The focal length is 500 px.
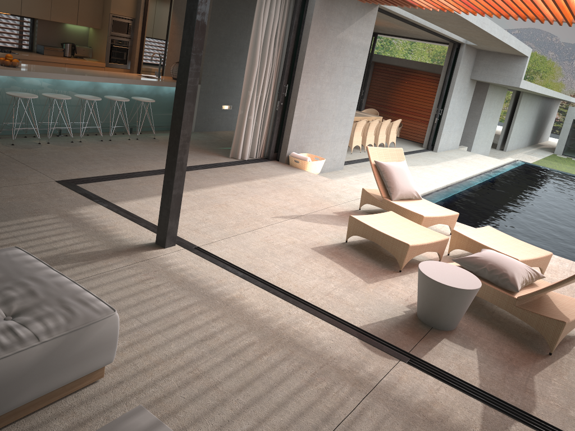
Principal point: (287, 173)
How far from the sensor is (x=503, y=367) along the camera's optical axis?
3.39 m

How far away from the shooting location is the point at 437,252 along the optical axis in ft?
16.9

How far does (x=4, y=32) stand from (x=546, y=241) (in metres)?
9.85

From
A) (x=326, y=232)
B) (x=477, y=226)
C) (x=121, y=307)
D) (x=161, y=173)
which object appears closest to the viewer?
(x=121, y=307)

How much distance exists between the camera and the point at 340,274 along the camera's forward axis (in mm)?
4382

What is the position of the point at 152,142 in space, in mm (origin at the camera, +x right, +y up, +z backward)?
(-2150, 495, -7901)

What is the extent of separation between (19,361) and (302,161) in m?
6.28

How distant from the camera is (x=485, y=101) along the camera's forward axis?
59.8ft

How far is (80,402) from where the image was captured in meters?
2.36

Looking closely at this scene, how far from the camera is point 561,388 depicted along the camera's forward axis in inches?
129

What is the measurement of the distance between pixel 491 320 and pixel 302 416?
7.16 feet

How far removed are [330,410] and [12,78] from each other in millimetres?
6104

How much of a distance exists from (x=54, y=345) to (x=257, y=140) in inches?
239

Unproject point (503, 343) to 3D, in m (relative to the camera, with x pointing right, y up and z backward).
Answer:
(1.62, -1.27, -3.72)

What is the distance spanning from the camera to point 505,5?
604 centimetres

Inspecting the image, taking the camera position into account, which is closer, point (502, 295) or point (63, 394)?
point (63, 394)

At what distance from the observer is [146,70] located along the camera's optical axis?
419 inches

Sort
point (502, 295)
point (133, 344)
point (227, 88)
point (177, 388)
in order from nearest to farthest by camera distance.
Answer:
point (177, 388) → point (133, 344) → point (502, 295) → point (227, 88)

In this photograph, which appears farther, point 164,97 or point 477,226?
point 164,97

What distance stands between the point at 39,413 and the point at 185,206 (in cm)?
319

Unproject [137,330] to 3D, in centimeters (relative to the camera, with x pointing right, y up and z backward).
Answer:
(-91, -95, -300)

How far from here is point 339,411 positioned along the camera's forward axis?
8.64ft

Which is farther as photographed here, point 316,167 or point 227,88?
point 227,88
